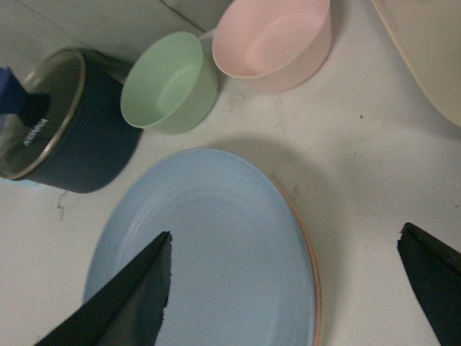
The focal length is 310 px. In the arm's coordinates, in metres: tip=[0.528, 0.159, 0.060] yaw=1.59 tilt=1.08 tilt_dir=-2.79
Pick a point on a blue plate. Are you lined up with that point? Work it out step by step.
Blue plate: pixel (242, 290)
Going straight down, the gripper lands at: (361, 276)
Gap right in the picture: about -0.092 m
Gap up in the picture: about -0.006 m
Picture right, in the arm's axes = (cos(yaw), sin(yaw)) = (cos(1.59), sin(1.59)) = (-0.019, 1.000)
Picture up, in the arm's axes = (-sin(yaw), cos(yaw)) = (-1.000, -0.019)
Move = gap right * picture right + gap up * picture up = -0.092 * (-0.019, 1.000) + (-0.006) * (-1.000, -0.019) = (0.008, -0.092) m
Goal = tip + move = (0.528, 0.159) + (0.008, -0.092) = (0.536, 0.067) m
Distance to move = sqrt(0.008^2 + (-0.092)^2) = 0.092 m
Lined up (within 0.02 m)? 0.092 >= 0.02, so no
